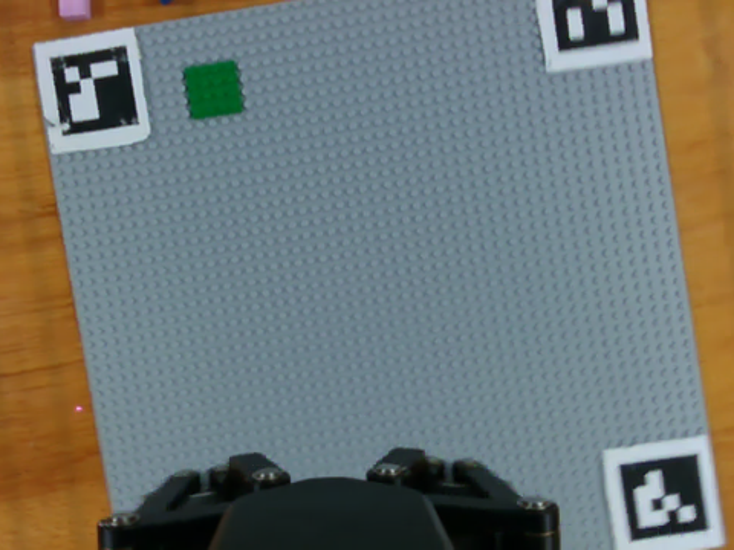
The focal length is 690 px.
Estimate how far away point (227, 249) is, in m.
0.442
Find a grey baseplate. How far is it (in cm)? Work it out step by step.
Pixel: (376, 266)
Edges: (81, 330), (677, 241)
Span in pixels = √((677 − 81)² + (330 − 241)²) = 603 px
True span ≈ 38.0 cm
Distance = focal length × true span / span in pixels = 690 × 38.0 / 603 = 43.5 cm
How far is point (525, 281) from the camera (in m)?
0.433
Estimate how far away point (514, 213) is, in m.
0.432
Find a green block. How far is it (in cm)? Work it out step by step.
Pixel: (213, 86)
Edges: (186, 94), (241, 85)
Span in pixels = √((241 − 186)² + (94 − 85)²) = 56 px
True span ≈ 3.5 cm
Distance = focal length × true span / span in pixels = 690 × 3.5 / 56 = 43.1 cm
